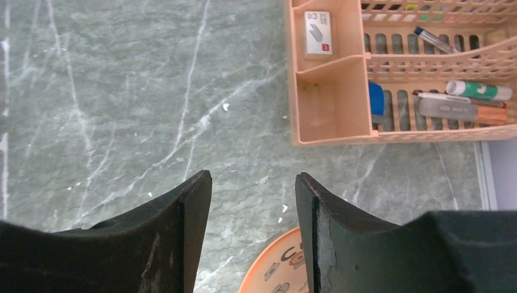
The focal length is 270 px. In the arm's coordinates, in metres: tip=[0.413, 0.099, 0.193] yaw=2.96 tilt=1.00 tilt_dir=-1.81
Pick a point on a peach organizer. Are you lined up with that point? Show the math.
Peach organizer: pixel (377, 19)
Where the gripper would land if it went straight down: (247, 178)
Gap right in the picture ≈ 0.169 m
Gap up in the picture ≈ 0.206 m
Picture right, in the arm's axes = (cos(yaw), sin(yaw)) = (cos(2.96), sin(2.96)) = (-0.984, 0.181)
Picture up, in the arm's axes = (-sin(yaw), cos(yaw)) = (-0.181, -0.984)
Move = gap right · picture right + gap up · picture up = 0.169 · (-0.984, 0.181) + 0.206 · (-0.181, -0.984) = (-0.204, -0.172) m
New position = tip + move = (0.413, 0.099) + (-0.204, -0.172) = (0.209, -0.073) m
Distance to move = √((-0.204)² + (-0.172)²) = 0.267 m
Lined up (within 0.02 m)? 0.267 ≥ 0.02, so no
